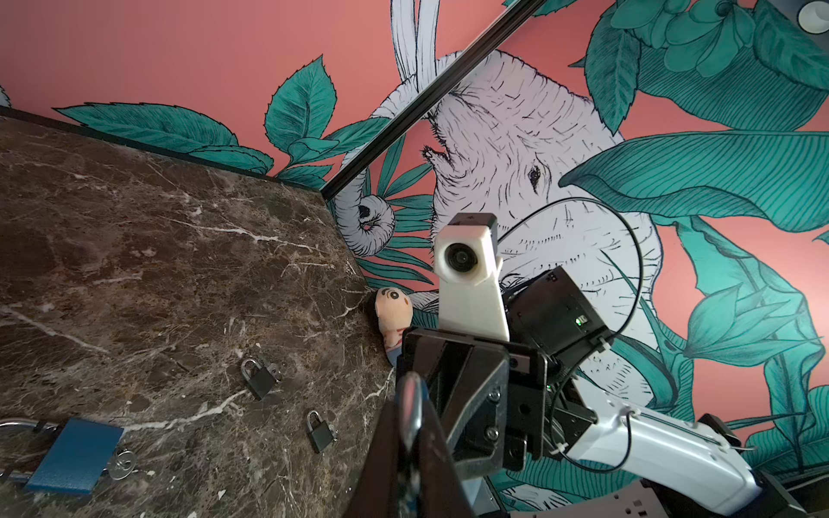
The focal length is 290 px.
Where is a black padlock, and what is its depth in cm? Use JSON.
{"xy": [324, 436], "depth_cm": 41.9}
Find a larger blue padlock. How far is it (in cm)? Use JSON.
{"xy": [79, 457], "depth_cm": 23.4}
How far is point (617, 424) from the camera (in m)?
0.274
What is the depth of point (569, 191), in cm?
64.6
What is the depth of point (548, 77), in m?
0.660
